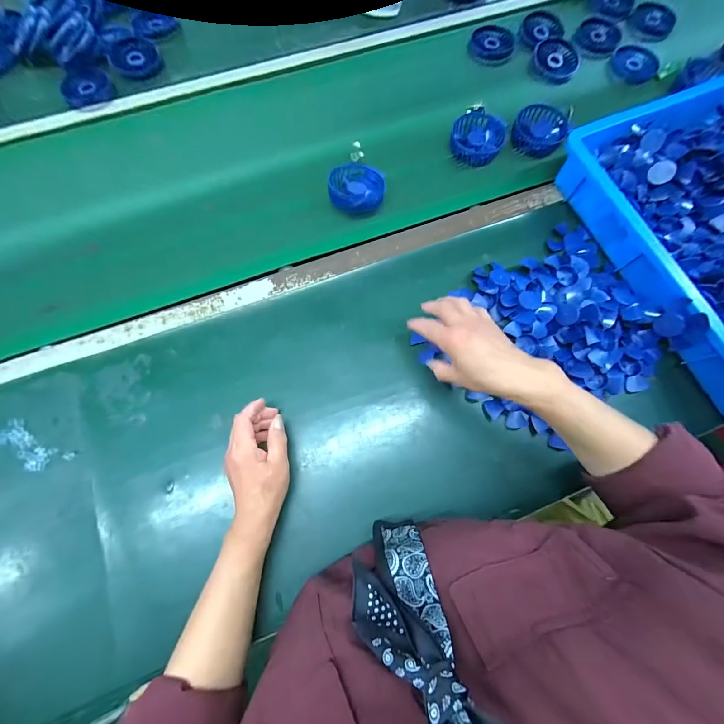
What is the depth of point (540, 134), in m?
0.57
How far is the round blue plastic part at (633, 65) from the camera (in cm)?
66.1
